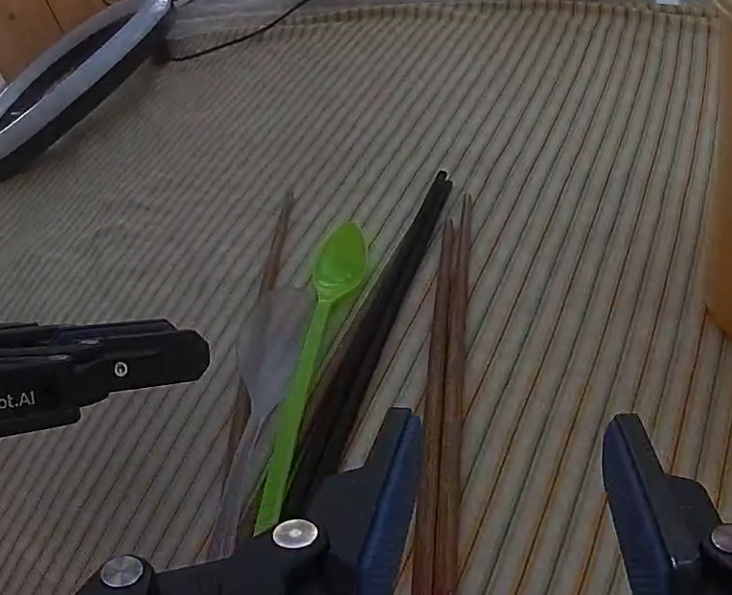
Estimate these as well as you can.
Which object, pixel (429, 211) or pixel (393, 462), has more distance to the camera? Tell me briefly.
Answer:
Pixel (429, 211), I'd say.
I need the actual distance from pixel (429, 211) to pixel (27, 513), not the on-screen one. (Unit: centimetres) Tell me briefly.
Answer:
Somewhere around 25 centimetres.
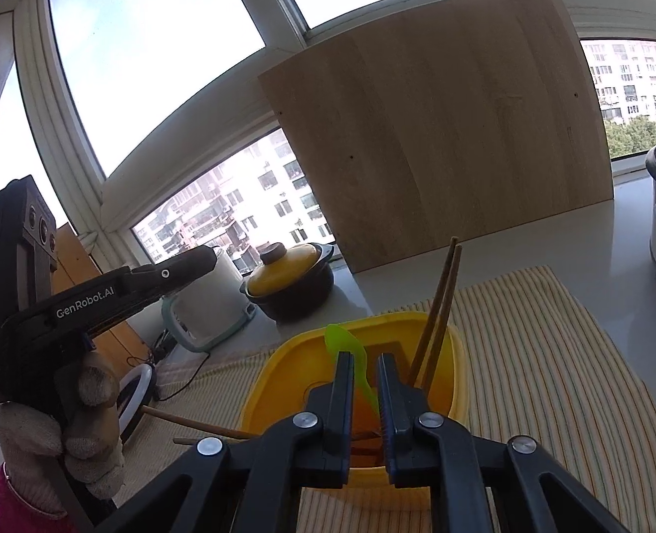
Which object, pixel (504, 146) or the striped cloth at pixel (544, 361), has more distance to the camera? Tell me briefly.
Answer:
Pixel (504, 146), I'd say.
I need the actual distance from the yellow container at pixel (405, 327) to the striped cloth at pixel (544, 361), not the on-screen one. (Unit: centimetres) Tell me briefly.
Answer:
Somewhere around 18 centimetres.
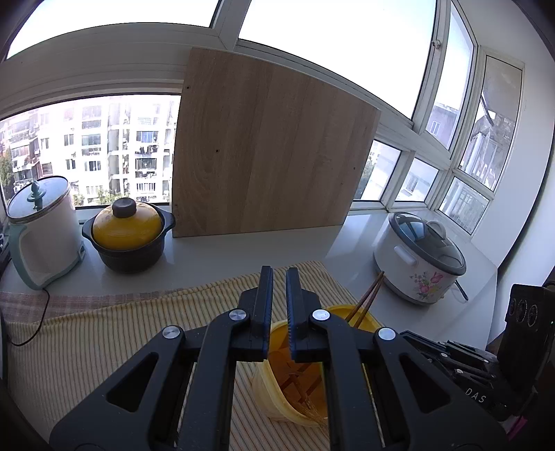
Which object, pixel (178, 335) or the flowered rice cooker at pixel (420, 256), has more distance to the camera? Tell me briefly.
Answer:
The flowered rice cooker at pixel (420, 256), I'd say.
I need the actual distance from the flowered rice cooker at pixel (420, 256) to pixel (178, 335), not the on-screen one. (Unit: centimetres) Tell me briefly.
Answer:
Somewhere around 48 centimetres.
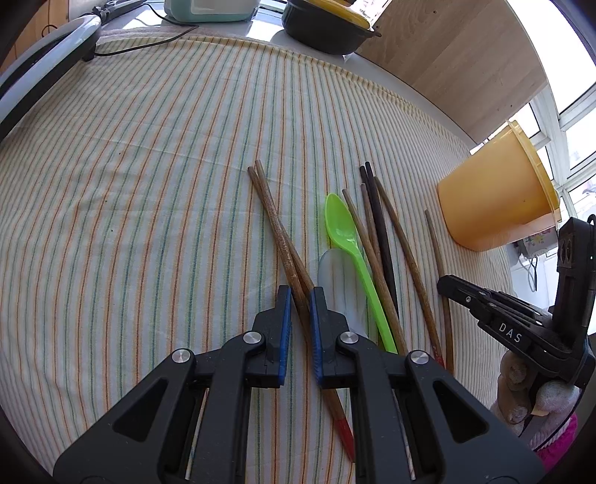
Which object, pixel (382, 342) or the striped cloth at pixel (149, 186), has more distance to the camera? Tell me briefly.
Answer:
Pixel (382, 342), I'd say.
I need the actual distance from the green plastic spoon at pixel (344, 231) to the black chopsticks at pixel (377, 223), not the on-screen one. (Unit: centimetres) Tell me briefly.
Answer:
Somewhere around 4 centimetres.
